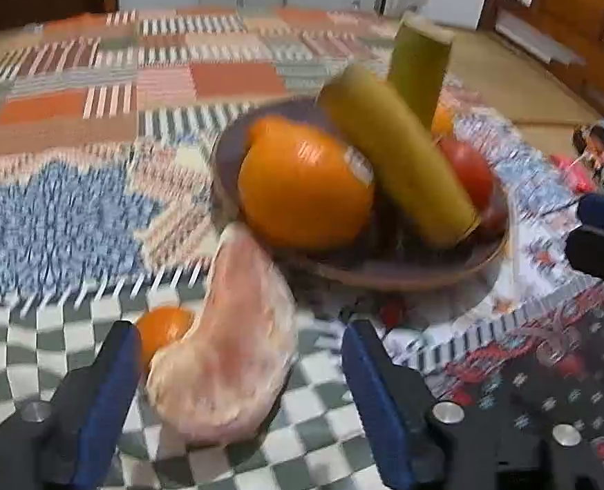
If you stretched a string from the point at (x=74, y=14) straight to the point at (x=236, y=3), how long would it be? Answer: 126.4 cm
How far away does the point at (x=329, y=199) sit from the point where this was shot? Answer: 18.5 cm
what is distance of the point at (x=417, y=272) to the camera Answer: 21.5 cm
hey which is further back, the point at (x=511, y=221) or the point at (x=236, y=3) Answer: the point at (x=236, y=3)
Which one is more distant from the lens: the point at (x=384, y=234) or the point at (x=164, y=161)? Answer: the point at (x=164, y=161)
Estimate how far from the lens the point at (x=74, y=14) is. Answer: 203.6 cm
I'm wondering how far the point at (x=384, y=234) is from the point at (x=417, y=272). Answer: 2.8 cm
